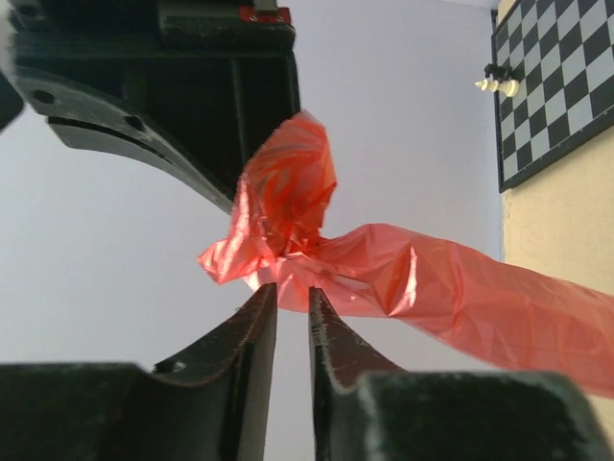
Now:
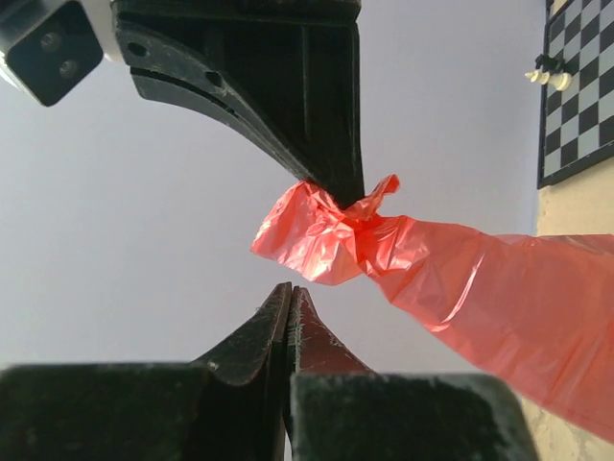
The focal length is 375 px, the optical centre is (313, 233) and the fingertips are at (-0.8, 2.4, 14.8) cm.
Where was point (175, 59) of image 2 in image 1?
[87, 104]
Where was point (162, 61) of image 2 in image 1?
[75, 108]
